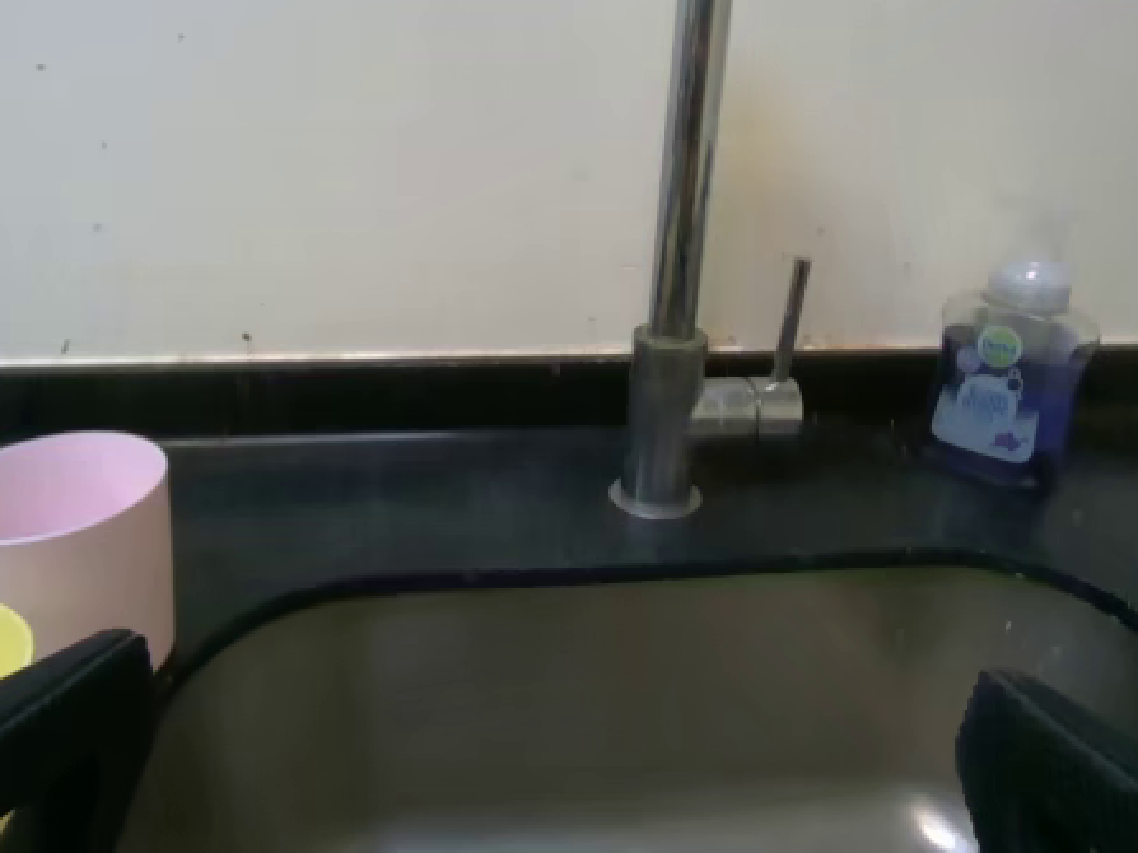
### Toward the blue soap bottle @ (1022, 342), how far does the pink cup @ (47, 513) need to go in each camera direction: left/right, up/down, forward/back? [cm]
Right by 45.0 centimeters, up by 7.5 centimeters, forward by 13.2 centimeters.

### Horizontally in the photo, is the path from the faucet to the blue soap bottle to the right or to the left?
Right.

